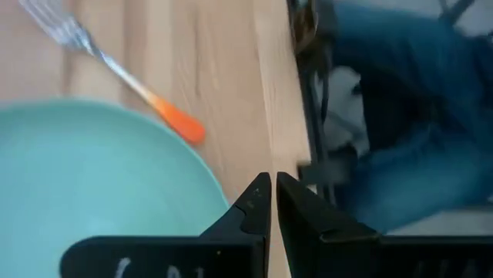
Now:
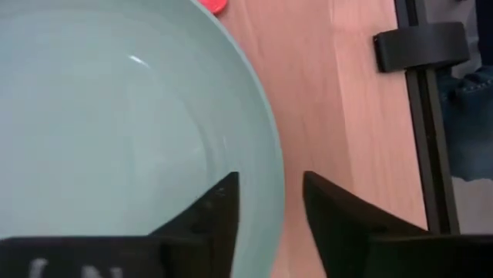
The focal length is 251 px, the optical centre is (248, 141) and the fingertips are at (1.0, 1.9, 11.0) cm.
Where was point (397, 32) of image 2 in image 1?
[311, 164]
